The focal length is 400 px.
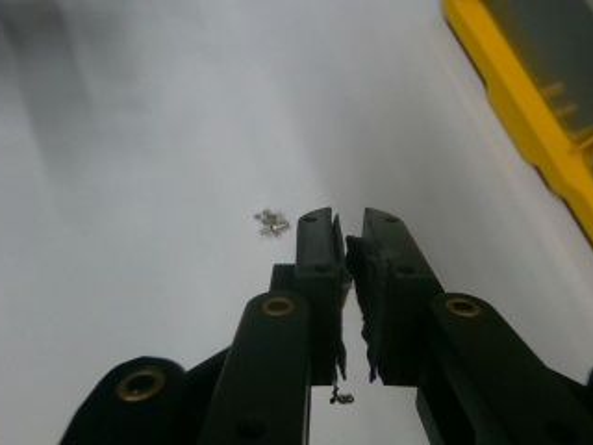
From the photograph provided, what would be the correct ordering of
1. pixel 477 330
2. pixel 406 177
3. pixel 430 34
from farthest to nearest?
pixel 430 34, pixel 406 177, pixel 477 330

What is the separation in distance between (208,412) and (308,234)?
4.9 centimetres

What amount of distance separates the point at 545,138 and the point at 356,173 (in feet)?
0.368

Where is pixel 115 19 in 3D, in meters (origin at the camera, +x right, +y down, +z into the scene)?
(-0.127, -0.143, 0.285)

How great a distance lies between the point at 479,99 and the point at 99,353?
283 millimetres

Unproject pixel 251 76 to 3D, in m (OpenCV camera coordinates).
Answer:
(-0.030, -0.098, 0.272)

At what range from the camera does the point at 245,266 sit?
0.792 ft

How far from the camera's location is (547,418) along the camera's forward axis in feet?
0.154

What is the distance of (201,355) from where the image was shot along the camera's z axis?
0.752 feet

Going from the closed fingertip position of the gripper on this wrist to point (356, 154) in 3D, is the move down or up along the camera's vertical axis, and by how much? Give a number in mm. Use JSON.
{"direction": "up", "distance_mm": 50}

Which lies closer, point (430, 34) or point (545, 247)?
point (545, 247)

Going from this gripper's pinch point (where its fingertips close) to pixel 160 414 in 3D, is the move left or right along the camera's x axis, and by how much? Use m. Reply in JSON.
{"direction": "left", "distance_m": 0.029}

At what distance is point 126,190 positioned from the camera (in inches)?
10.00

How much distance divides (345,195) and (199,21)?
6.40 inches

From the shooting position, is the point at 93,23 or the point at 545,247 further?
the point at 93,23

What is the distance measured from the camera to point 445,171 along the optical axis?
0.830ft

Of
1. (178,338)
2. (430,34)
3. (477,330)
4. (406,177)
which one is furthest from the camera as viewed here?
(430,34)

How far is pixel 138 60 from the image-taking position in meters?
0.277

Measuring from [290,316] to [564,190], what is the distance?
230 mm

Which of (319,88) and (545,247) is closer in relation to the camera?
(545,247)

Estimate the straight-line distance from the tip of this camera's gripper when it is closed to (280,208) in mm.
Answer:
140

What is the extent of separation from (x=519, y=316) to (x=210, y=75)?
0.811 feet

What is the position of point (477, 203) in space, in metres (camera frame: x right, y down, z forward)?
(0.113, -0.012, 0.248)

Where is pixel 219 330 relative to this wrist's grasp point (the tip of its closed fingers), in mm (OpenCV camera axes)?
(-56, 56, 120)

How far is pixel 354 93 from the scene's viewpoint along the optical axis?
0.267 metres

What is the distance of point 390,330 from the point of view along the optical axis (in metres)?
0.076

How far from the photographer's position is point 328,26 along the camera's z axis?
0.920ft
